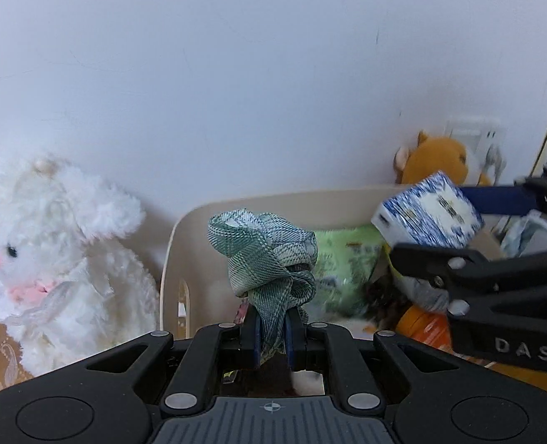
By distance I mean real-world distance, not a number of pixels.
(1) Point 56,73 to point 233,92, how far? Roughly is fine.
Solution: 0.16 metres
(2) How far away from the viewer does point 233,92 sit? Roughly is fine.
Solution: 0.25 metres
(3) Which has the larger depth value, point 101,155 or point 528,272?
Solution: point 101,155
